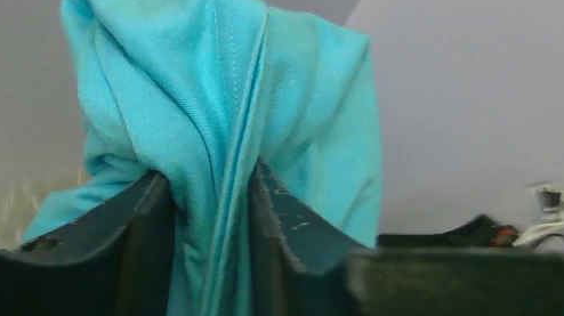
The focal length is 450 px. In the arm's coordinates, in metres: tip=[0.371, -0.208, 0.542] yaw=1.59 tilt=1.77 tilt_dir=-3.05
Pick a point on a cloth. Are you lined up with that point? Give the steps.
Cloth: at (203, 81)
Going straight down, the gripper lands at: (213, 163)
Gap right in the image ~ -0.013 m
Gap up in the image ~ -0.002 m
Image right, in the arm's axes = (cos(yaw), sin(yaw)) = (cos(1.59), sin(1.59)) = (-0.019, 1.000)
Image up, in the arm's axes = (-sin(yaw), cos(yaw)) = (-1.000, -0.019)
Move = gap right * image right + gap up * image up = -0.013 * (-0.019, 1.000) + (-0.002) * (-1.000, -0.019) = (0.002, -0.013) m
Target = tip + move = (0.371, -0.208) + (0.002, -0.013) = (0.373, -0.221) m
Distance to move = sqrt(0.002**2 + (-0.013)**2) = 0.013 m
Lined up (within 0.02 m)? 0.013 < 0.02, so yes
